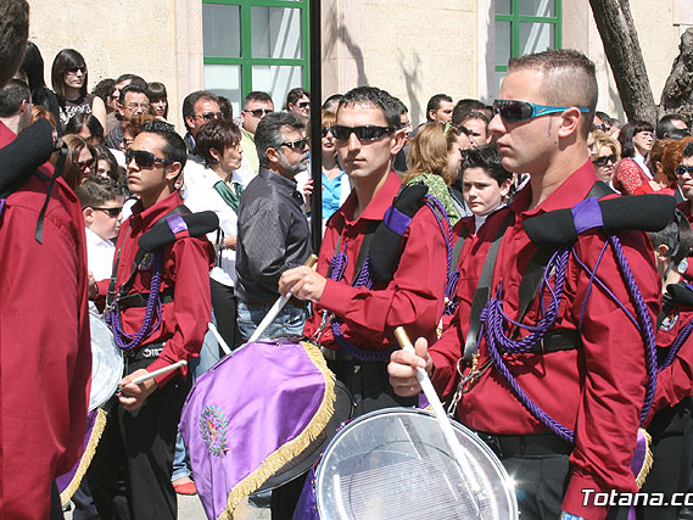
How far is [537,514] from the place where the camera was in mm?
2749

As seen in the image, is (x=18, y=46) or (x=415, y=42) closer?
(x=18, y=46)

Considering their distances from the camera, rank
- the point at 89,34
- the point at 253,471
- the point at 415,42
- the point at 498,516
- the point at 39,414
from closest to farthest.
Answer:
the point at 39,414 → the point at 498,516 → the point at 253,471 → the point at 89,34 → the point at 415,42

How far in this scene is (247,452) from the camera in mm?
3114

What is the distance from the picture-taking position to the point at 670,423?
13.9ft

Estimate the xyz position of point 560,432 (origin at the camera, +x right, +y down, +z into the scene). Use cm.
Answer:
(63, 51, 270)

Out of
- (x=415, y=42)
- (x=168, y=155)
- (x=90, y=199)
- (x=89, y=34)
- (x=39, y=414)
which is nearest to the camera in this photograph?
(x=39, y=414)

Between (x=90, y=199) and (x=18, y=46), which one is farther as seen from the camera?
(x=90, y=199)

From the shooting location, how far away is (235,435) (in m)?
3.10

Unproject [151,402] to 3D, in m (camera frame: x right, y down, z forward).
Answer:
(-0.90, 0.66, 4.26)

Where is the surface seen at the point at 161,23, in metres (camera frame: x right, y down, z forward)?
(-2.14, -2.73, 10.68)

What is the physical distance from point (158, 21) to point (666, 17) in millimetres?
8956

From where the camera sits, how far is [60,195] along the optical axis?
2.19m

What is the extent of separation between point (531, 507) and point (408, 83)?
10.5 meters

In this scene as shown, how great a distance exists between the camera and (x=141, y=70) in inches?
418

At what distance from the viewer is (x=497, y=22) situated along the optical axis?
573 inches

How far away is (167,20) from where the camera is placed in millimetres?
10723

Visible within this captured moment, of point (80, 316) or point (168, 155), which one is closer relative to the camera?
point (80, 316)

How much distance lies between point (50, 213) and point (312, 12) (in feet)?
9.87

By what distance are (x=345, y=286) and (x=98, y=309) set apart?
177cm

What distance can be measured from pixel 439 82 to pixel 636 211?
35.1ft

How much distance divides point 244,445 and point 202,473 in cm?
22

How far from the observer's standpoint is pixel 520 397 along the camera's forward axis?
9.06 ft
